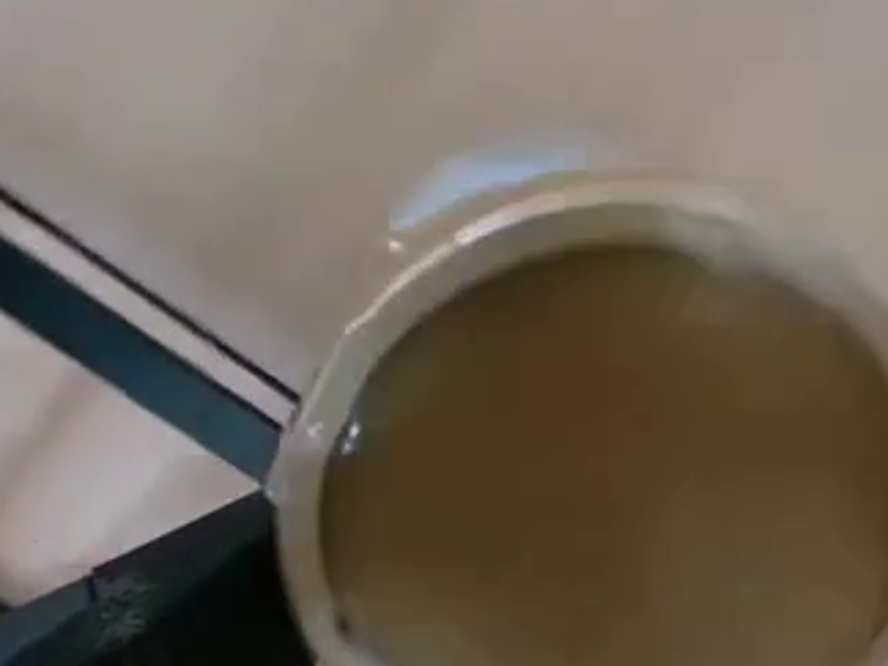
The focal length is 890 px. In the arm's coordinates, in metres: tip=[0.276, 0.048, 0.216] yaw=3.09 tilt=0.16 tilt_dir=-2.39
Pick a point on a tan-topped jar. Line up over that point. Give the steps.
Tan-topped jar: at (620, 494)
Going straight down, the gripper lands at: (652, 495)
Offset right in the picture ≈ -0.006 m
Offset up in the picture ≈ 0.007 m
Picture right, in the arm's axes = (cos(yaw), sin(yaw)) = (cos(3.09), sin(3.09)) = (-0.999, 0.052)
Picture up, in the arm's axes = (-sin(yaw), cos(yaw)) = (-0.052, -0.999)
Move = offset right * picture right + offset up * picture up = -0.006 * (-0.999, 0.052) + 0.007 * (-0.052, -0.999) = (0.006, -0.007) m
New position = tip + move = (0.276, 0.048) + (0.006, -0.007) = (0.282, 0.041) m
Distance to move = sqrt(0.006^2 + (-0.007)^2) = 0.009 m
Lined up before the move (within 0.02 m)? 0.009 < 0.02, so yes
